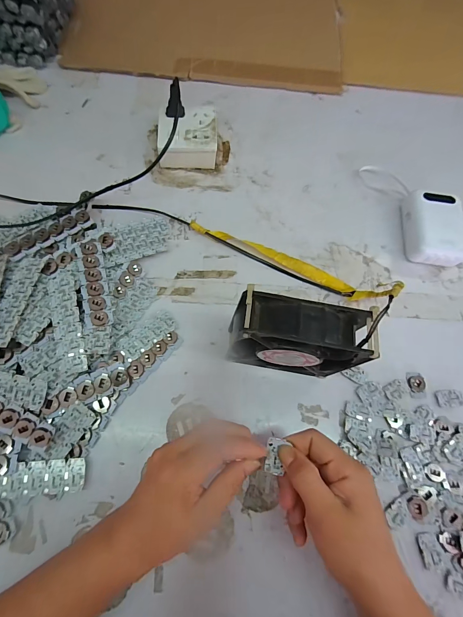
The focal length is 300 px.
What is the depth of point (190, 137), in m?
0.434
